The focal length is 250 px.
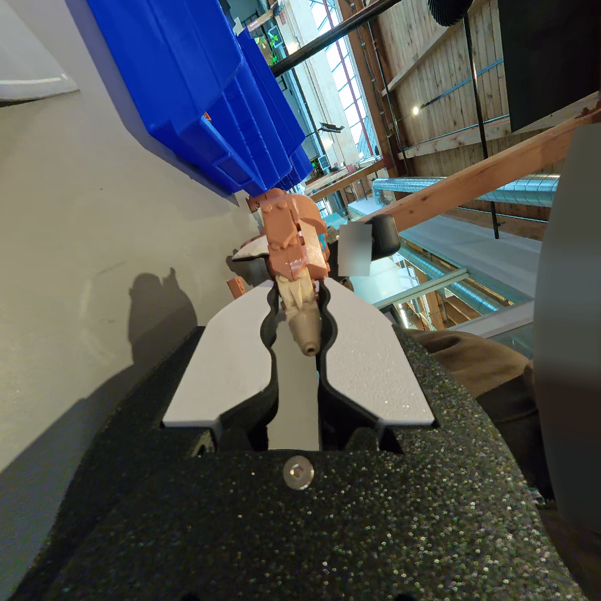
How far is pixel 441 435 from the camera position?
6.0 centimetres

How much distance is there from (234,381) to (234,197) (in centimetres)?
38.9

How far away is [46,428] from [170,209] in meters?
0.174

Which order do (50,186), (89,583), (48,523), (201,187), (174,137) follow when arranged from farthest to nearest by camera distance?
(201,187) > (174,137) > (50,186) > (48,523) > (89,583)

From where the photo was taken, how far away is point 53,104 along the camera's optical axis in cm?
13.7

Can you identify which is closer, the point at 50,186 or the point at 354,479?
the point at 354,479

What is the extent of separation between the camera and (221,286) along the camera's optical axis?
0.781 ft

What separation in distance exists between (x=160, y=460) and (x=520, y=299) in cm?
312.6

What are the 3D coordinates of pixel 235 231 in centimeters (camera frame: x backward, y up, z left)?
(-34.2, 9.3, 8.8)

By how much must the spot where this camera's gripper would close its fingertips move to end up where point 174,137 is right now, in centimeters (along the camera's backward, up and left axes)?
(-9.0, 14.2, 11.6)

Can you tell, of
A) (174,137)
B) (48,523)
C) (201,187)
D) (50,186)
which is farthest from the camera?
(201,187)

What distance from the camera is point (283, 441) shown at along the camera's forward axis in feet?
0.752

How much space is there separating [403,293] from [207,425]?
3441 millimetres

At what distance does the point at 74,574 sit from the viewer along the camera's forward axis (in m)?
0.038

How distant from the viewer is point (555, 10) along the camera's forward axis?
1.429m

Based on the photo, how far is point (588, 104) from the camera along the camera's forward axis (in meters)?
1.853

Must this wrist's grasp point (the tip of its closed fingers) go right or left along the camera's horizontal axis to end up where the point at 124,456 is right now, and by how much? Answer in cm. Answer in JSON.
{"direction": "left", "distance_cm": 3.8}

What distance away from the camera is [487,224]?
3721mm

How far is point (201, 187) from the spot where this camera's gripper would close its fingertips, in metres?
0.221

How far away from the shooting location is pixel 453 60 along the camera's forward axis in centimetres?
331.7

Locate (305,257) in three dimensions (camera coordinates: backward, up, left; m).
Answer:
(-0.124, 0.021, -0.003)

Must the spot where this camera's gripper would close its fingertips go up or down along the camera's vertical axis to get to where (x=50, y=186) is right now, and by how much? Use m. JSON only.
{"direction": "up", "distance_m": 0.043}

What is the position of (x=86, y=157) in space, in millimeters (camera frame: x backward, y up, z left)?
(-145, 82, 123)

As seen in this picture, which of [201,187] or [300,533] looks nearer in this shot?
[300,533]

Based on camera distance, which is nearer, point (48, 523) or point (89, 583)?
point (89, 583)

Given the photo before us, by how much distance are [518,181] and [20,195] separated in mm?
3003

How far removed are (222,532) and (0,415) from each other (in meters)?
0.081
